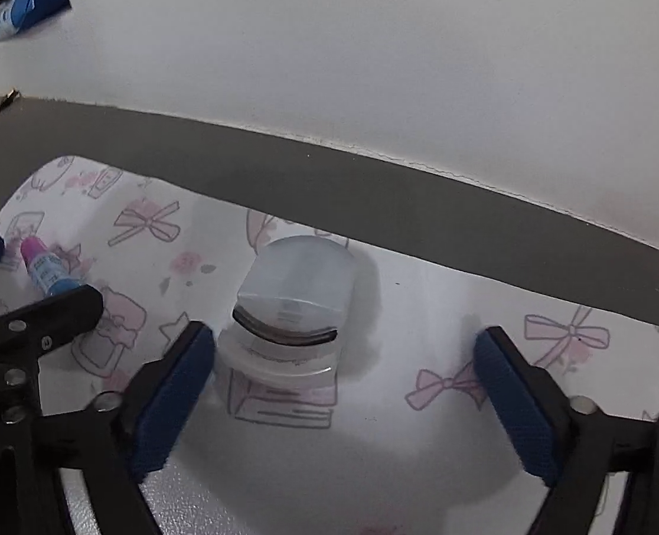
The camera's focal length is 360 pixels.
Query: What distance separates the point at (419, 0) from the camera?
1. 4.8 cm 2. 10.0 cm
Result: 2.
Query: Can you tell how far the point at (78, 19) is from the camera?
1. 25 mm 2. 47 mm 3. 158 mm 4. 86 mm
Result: 3.
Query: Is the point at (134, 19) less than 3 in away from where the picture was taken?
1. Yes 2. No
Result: 2.
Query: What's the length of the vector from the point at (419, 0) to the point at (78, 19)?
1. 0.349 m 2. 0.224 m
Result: 2.
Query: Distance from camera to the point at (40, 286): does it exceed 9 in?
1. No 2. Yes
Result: 1.
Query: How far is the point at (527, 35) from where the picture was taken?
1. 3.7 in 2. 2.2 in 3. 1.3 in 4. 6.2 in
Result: 1.
